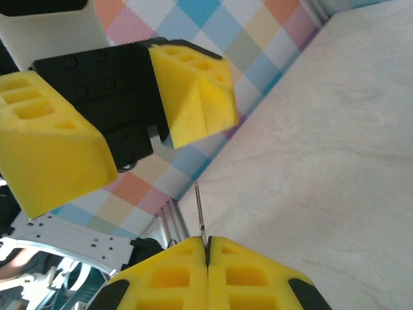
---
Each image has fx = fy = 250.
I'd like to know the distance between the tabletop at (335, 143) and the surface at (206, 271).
45cm
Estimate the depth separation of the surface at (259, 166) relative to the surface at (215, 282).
51cm
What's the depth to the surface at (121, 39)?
63cm
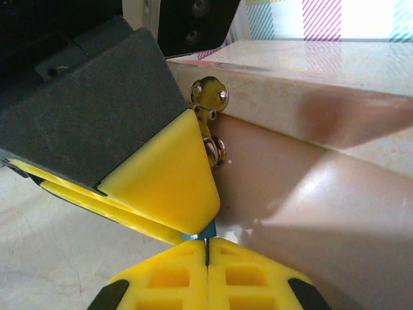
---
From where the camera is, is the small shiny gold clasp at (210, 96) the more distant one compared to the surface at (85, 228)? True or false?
false
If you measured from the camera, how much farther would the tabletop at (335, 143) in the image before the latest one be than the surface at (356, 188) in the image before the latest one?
8cm
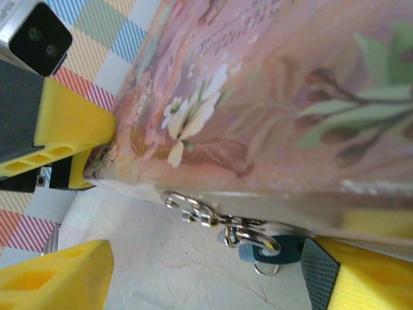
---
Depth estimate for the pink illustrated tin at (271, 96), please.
5cm
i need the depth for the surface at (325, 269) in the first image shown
34cm
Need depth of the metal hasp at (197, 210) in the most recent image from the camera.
7cm
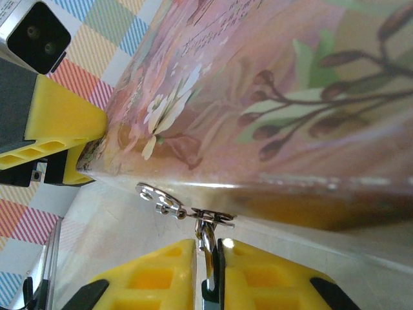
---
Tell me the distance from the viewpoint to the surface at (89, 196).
48cm
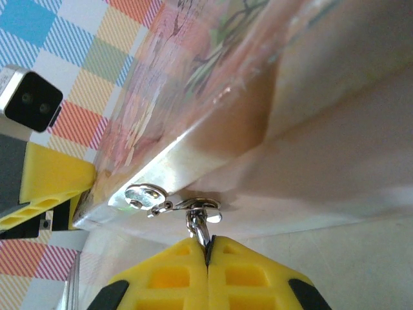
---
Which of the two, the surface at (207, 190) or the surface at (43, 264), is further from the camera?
the surface at (43, 264)
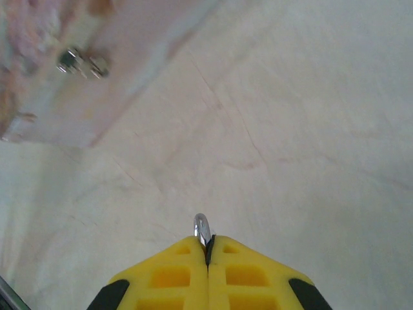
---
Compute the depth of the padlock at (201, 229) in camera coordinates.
9cm
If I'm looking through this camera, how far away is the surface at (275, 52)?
17cm
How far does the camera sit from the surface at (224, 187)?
19cm
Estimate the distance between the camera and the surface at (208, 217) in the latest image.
19cm
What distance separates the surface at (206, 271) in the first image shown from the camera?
7cm
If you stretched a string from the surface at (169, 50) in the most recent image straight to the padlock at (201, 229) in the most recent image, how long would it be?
18cm
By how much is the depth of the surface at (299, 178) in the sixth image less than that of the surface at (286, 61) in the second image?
33cm
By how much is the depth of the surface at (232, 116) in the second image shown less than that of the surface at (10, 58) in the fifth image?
46cm
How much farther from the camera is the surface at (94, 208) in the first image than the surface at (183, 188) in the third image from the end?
69cm
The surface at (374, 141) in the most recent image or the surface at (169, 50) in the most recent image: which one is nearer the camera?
the surface at (374, 141) in the most recent image
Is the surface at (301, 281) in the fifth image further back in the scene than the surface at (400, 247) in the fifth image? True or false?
false
